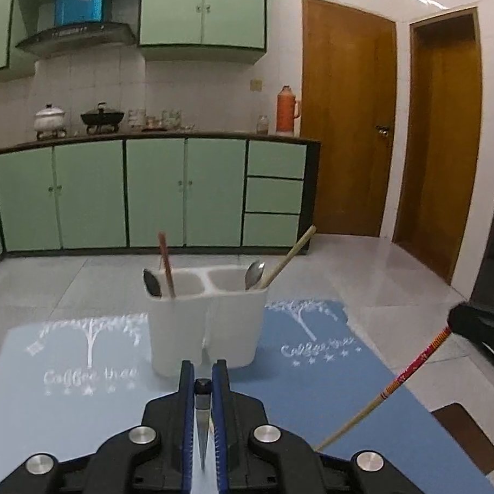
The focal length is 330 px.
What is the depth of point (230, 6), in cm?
150.7
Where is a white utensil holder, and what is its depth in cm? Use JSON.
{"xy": [212, 315], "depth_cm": 39.9}
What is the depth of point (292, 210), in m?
2.043
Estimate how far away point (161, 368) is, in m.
0.424
